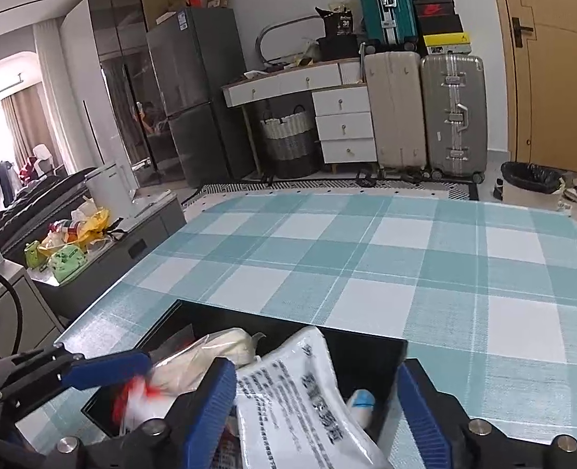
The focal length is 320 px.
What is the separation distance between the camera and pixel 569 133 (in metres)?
1.443

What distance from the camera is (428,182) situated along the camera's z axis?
66.32 inches

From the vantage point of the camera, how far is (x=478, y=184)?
5.070 feet

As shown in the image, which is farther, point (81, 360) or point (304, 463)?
point (81, 360)

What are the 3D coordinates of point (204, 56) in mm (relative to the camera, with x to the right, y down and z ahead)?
(-613, -1278, 1965)

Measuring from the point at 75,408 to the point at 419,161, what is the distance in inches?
73.26

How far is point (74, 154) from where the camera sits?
9.719ft

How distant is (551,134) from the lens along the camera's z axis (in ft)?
5.020

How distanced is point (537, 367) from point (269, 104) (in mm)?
2449

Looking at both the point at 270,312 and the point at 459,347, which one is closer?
the point at 459,347

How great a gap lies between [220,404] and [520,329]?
0.259 m

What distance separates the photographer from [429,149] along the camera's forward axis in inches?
64.94

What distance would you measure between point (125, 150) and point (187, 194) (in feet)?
3.841

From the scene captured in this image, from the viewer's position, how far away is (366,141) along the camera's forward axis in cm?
180.5

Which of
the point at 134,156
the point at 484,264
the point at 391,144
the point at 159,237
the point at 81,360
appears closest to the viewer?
the point at 81,360

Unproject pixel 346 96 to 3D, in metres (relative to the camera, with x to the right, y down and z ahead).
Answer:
(0.317, -0.815, 1.729)

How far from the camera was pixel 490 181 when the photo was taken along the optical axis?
1550mm

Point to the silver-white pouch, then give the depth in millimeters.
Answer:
(302, 425), 115 millimeters
